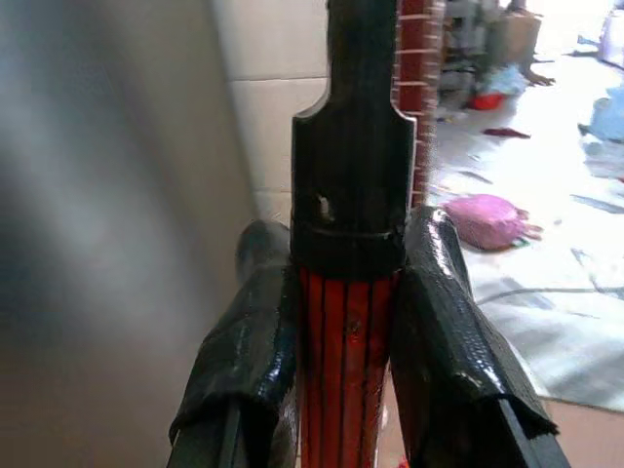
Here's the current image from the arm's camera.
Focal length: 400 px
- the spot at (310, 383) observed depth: 3.5 inches
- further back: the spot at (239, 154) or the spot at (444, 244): the spot at (239, 154)
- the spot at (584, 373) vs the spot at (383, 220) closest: the spot at (383, 220)
